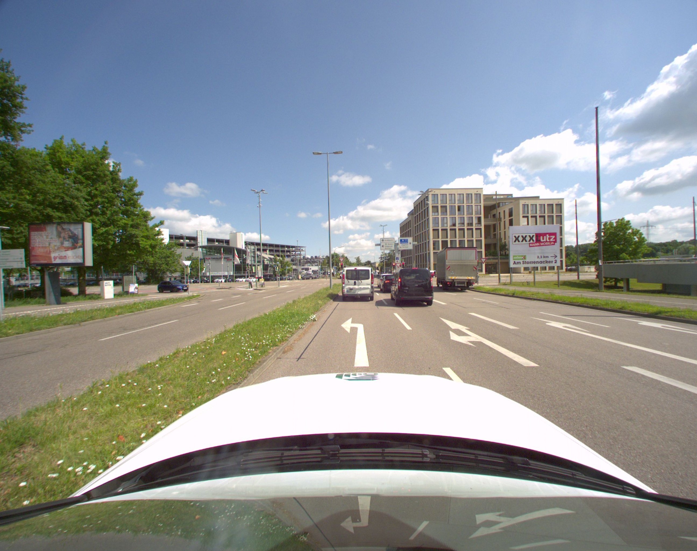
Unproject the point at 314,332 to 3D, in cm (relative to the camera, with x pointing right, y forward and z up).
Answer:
(-105, 699, -154)

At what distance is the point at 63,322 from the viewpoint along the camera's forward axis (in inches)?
383

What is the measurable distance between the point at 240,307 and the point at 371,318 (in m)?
8.05

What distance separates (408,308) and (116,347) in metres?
9.79

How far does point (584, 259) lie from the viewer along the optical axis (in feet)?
115

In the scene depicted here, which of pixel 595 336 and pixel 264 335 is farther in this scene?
pixel 595 336

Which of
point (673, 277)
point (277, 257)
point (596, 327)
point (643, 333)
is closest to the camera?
point (643, 333)

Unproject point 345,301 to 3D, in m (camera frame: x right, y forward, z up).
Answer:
(-0.48, 14.97, -1.55)

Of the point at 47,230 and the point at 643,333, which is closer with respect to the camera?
the point at 643,333

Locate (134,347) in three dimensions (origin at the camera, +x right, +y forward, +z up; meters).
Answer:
(-5.01, 5.97, -1.66)

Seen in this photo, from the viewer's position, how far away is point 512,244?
2683 cm

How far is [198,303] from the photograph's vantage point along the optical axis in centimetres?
1714

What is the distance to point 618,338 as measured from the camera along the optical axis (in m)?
6.05

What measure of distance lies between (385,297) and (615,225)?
1363 inches

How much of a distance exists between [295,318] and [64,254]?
19.7 m

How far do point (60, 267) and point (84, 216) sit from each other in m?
8.15

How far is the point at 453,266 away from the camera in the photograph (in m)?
21.9

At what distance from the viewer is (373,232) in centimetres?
3828

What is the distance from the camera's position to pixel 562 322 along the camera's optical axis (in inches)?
313

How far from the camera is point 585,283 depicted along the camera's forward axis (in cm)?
3420

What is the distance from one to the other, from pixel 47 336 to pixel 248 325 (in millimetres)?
6864

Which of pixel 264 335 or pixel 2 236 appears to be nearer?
pixel 264 335

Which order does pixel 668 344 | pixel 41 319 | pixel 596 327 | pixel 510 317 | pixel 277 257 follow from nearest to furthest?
pixel 668 344, pixel 596 327, pixel 510 317, pixel 41 319, pixel 277 257
